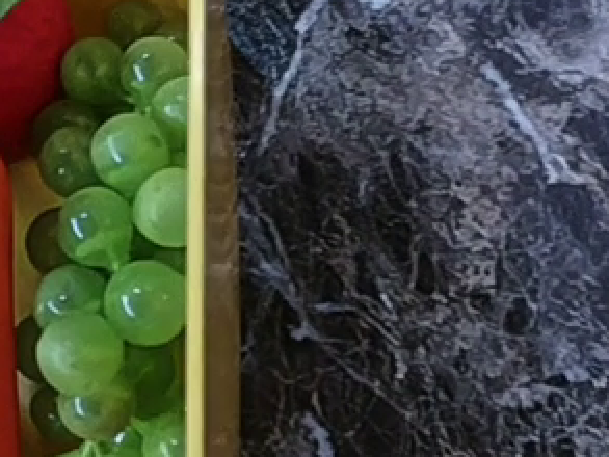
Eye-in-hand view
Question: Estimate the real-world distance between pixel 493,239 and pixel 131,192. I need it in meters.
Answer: Close to 0.105 m.

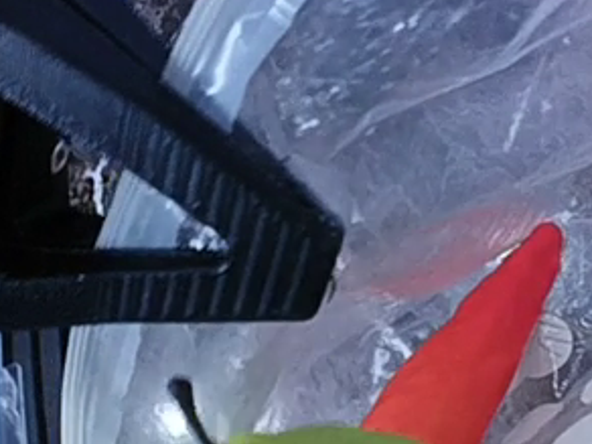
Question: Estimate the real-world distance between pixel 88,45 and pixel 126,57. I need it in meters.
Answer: Close to 0.006 m.

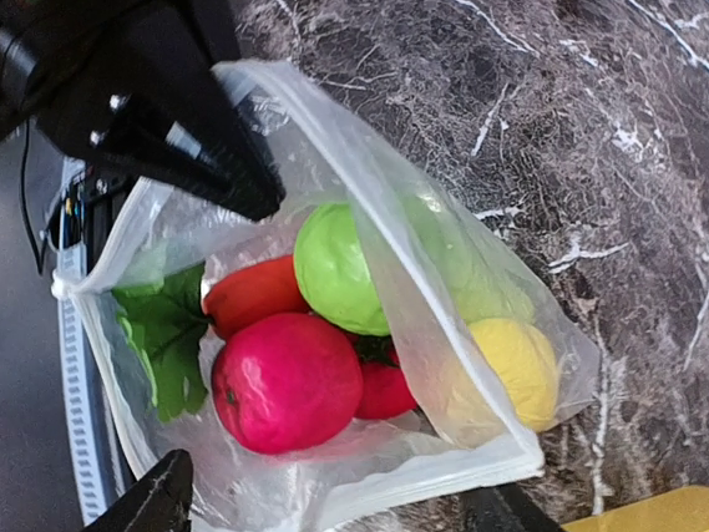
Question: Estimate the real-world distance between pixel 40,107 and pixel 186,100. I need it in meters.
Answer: Close to 0.047 m.

